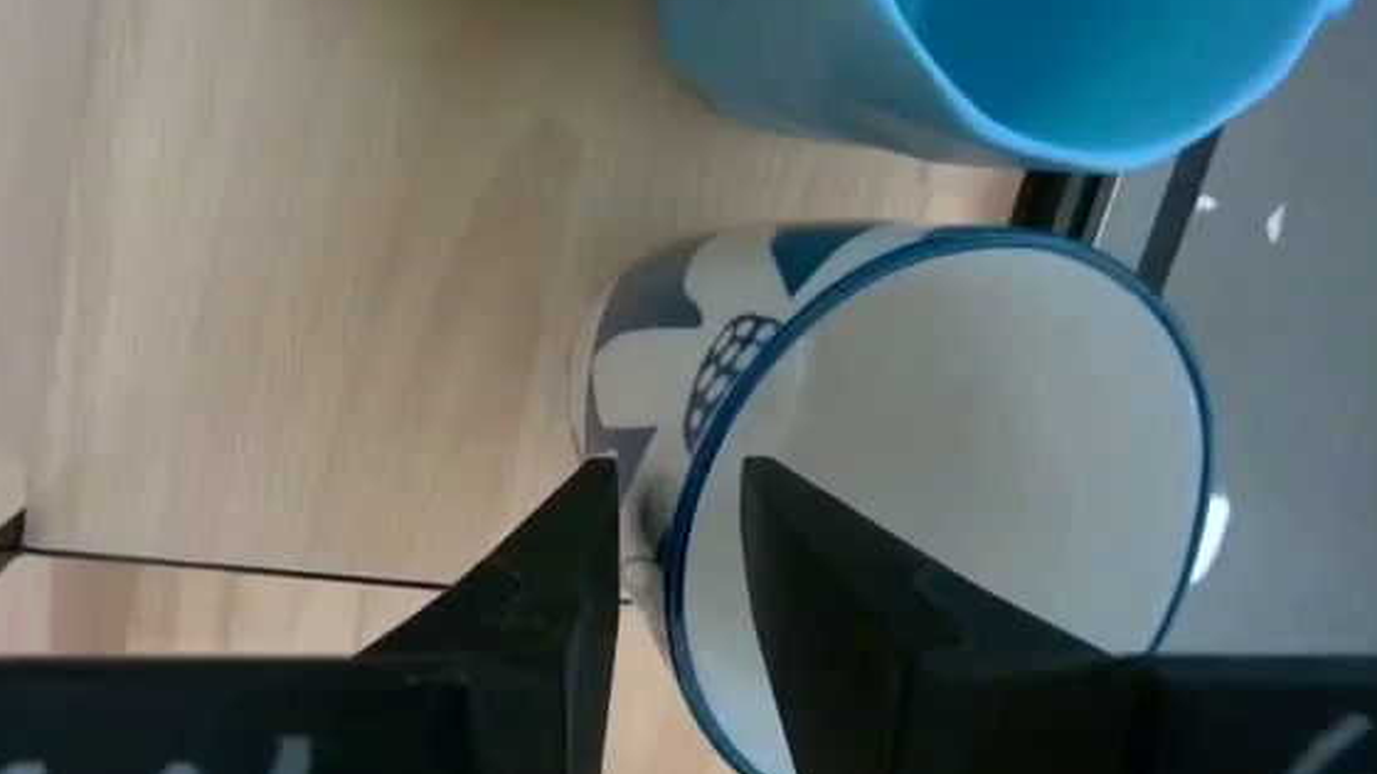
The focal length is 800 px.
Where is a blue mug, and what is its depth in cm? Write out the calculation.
Position in the image: (1013, 16)
Edge pixels: (661, 36), (1311, 36)
Apparent size = 1311 − 661 = 650 px
Real size ≈ 11.8 cm
Depth = focal length × real size / apparent size = 800 × 11.8 / 650 = 14.5 cm
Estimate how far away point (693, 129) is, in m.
0.201
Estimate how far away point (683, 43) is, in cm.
18.1
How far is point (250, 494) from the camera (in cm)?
18.9
